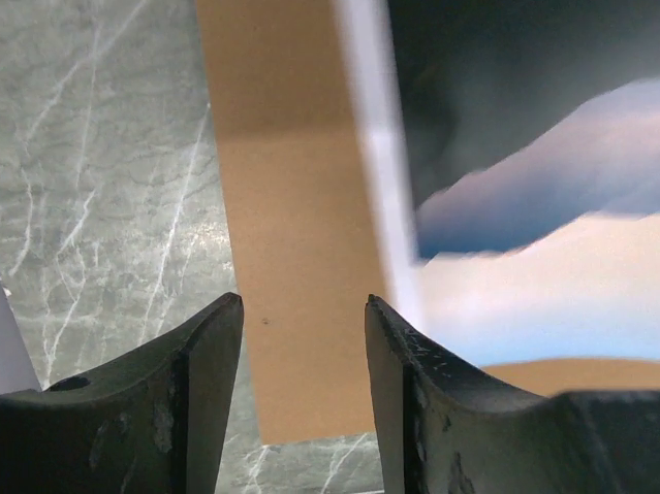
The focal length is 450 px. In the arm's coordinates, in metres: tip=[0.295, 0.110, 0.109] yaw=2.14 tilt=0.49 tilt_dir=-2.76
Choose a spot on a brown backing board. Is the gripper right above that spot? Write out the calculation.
Brown backing board: pixel (286, 133)
Where the gripper would land: (290, 209)
Offset right in the picture: about -0.002 m
Offset up in the picture: about 0.040 m
Picture right, in the arm's axes = (cos(yaw), sin(yaw)) = (cos(2.14), sin(2.14)) = (-0.539, 0.842)
Picture up, in the arm's axes = (-sin(yaw), cos(yaw)) = (-0.842, -0.539)
Move = offset right * picture right + offset up * picture up = -0.002 * (-0.539, 0.842) + 0.040 * (-0.842, -0.539) = (-0.033, -0.023) m
New position = tip + move = (0.295, 0.110) + (-0.033, -0.023) = (0.262, 0.087) m
Length of the move = sqrt((-0.033)^2 + (-0.023)^2) = 0.040 m
Lined up (within 0.02 m)? 0.040 >= 0.02, so no
